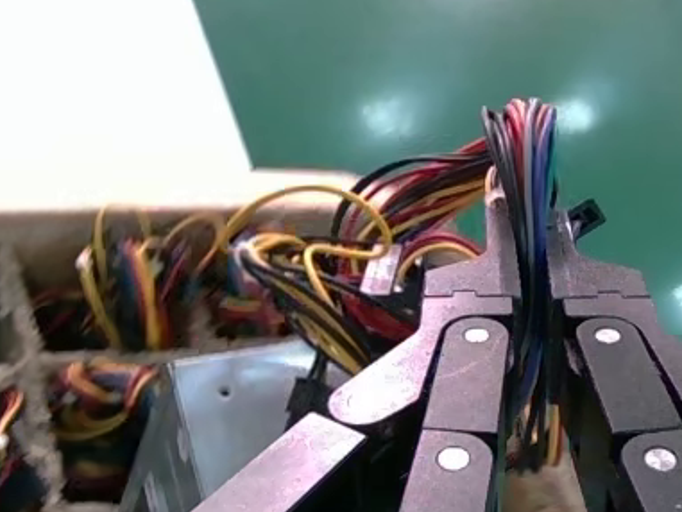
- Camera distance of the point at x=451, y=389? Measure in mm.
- Approx. 102 millimetres.
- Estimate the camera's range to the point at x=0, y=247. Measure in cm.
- Approx. 45.0 centimetres.
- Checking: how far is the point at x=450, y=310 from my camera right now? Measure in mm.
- Approx. 123 millimetres.
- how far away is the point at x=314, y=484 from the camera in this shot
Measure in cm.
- Approx. 9.0 centimetres.
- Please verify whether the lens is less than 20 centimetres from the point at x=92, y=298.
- No.
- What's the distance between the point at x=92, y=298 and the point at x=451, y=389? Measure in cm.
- Approx. 38.8 centimetres.
